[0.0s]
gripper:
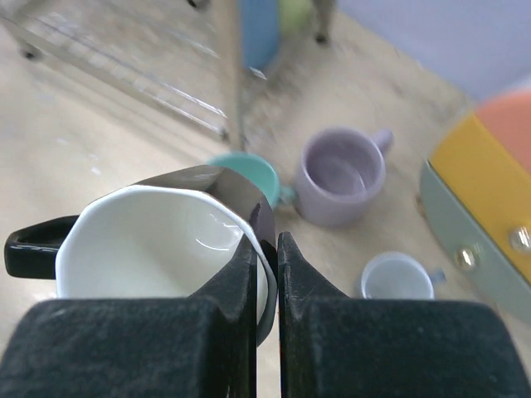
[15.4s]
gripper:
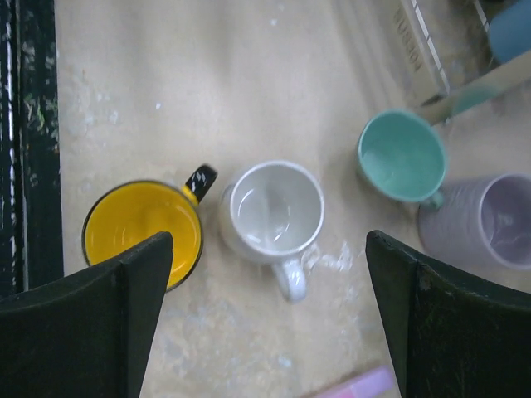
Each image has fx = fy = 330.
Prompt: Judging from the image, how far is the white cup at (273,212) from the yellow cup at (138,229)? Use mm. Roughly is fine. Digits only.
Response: 135

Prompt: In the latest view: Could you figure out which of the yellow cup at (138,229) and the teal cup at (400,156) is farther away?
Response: teal cup

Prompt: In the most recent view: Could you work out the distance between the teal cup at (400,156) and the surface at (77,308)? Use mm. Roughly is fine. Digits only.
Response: 348

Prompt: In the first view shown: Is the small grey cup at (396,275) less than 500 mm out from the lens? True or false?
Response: true

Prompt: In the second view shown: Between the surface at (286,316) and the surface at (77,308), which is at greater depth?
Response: surface at (286,316)

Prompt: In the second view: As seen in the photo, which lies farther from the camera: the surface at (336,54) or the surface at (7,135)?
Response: surface at (336,54)

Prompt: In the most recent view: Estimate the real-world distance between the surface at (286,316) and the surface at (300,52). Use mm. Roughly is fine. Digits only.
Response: 295

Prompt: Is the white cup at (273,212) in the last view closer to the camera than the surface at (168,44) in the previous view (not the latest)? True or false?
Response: true

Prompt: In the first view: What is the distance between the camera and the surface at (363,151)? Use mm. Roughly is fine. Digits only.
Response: 387

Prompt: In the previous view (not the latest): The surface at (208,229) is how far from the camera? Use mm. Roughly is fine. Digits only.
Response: 165

